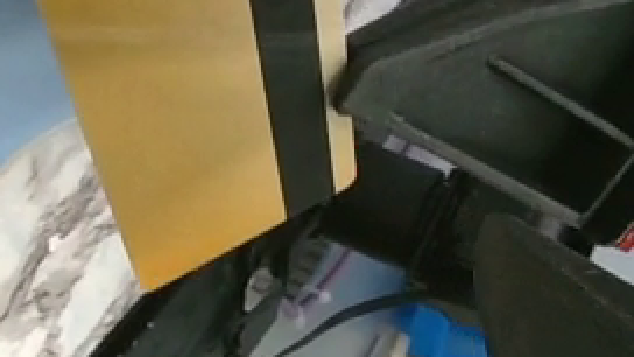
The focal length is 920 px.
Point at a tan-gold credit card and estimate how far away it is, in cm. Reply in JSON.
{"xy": [189, 5], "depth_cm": 15.3}
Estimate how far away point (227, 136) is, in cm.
17.4
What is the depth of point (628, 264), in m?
0.450
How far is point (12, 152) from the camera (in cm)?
23.9
